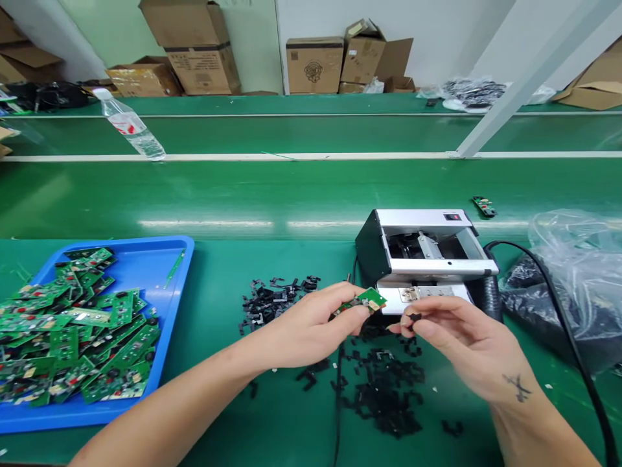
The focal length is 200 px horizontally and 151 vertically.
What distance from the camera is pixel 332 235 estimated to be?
1.470 ft

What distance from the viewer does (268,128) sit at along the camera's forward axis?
3.897 ft

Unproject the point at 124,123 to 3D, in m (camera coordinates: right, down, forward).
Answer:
(-0.502, -0.392, 0.522)

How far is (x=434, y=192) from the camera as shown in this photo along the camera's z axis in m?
0.562

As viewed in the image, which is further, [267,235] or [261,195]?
[261,195]

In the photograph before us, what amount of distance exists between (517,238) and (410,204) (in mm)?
232

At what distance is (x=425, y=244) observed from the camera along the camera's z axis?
0.932 ft

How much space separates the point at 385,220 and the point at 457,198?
1.298 ft

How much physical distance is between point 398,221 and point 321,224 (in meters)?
0.212

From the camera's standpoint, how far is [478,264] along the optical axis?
0.249 metres

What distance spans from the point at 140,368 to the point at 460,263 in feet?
1.537

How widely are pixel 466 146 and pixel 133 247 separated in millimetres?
957

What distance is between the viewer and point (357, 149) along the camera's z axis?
1.250 m

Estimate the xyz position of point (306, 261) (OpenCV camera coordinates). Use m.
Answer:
(-0.009, 0.075, 0.403)

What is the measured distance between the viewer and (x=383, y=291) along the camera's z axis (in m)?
0.293

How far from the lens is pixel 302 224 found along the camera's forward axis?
0.471m

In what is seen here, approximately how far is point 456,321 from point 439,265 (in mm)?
77

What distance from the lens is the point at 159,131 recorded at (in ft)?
4.183

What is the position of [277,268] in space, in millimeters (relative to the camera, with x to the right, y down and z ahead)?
(-66, 91, 393)
